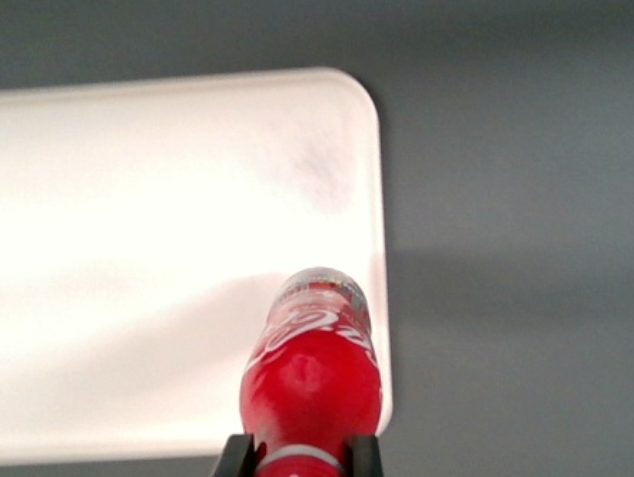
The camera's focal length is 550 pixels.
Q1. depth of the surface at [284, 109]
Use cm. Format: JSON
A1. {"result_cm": 36.7}

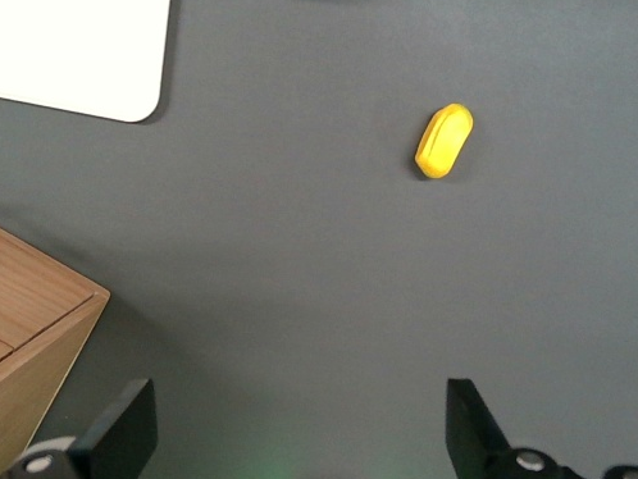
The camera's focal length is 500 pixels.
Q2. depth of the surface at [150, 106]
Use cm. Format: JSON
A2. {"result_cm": 54.6}

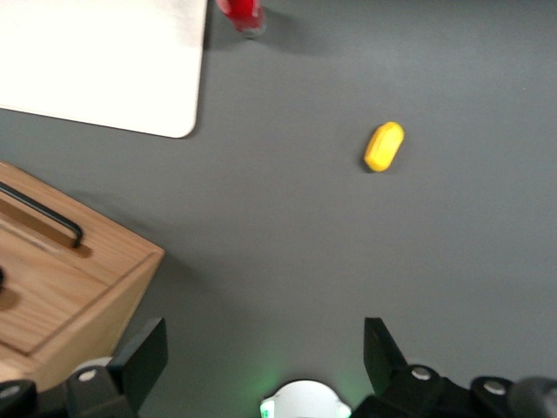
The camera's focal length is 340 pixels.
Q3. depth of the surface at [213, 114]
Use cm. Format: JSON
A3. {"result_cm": 56.4}

